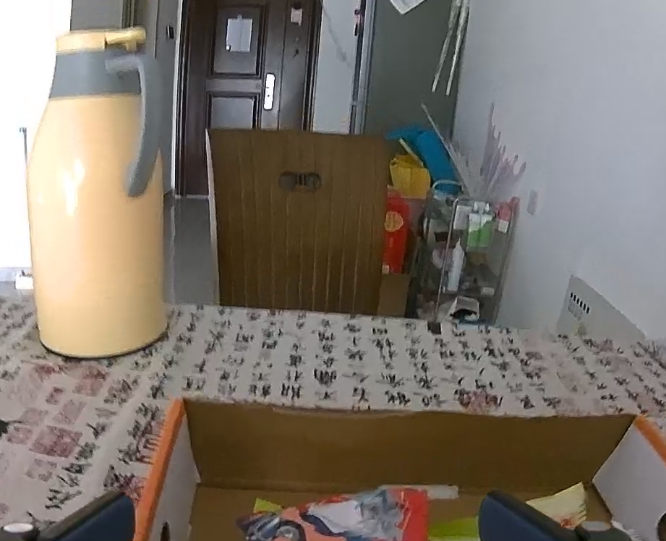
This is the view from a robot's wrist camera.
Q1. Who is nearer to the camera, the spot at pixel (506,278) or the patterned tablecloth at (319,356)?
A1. patterned tablecloth at (319,356)

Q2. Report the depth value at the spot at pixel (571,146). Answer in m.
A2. 1.60

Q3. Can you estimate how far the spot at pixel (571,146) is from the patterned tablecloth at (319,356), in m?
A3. 1.41

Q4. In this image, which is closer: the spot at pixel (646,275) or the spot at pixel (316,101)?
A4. spot at pixel (646,275)

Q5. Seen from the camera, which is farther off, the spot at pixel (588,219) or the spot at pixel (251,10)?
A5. spot at pixel (251,10)

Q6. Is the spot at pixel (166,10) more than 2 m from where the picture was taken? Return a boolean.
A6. true

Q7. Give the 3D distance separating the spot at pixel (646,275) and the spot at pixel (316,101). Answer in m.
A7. 3.83

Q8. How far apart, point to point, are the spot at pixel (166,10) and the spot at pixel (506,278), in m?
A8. 3.43

